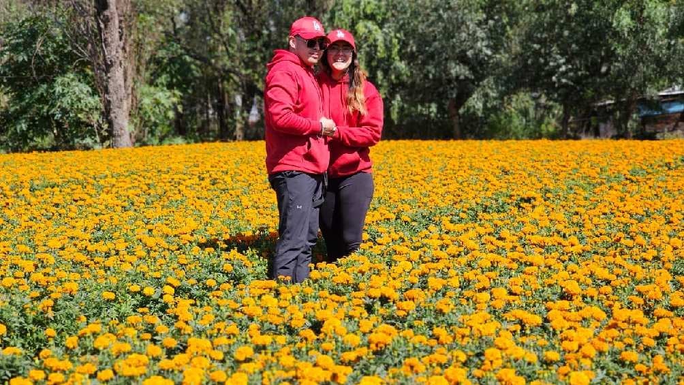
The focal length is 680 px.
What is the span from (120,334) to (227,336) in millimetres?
535

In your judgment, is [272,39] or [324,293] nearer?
[324,293]

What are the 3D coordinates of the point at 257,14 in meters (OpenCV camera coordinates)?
(-2.62, -5.55, 21.27)

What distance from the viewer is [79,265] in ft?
16.3

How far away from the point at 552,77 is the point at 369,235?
1506 cm

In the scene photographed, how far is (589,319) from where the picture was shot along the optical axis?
376cm

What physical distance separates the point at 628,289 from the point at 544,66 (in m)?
16.4

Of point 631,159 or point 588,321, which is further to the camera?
point 631,159

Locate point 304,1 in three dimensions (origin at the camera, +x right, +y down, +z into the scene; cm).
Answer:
(-112, -574, 2053)

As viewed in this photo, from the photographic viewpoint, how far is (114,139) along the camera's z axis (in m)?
15.8

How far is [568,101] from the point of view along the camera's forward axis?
20.2m

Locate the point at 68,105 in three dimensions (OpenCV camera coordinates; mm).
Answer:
(-6626, -2096, 16516)

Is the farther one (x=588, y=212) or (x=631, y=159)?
(x=631, y=159)

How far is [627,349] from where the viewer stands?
11.4ft

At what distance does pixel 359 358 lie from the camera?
3.30 meters

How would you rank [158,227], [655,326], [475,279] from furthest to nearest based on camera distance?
[158,227] → [475,279] → [655,326]

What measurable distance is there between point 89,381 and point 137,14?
1582 cm

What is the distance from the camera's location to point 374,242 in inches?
226

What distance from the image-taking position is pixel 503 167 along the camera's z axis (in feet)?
32.5

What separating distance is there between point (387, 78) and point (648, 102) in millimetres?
7738

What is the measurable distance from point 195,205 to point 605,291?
4.64m

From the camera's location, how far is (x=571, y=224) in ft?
20.5

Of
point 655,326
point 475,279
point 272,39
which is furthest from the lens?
point 272,39
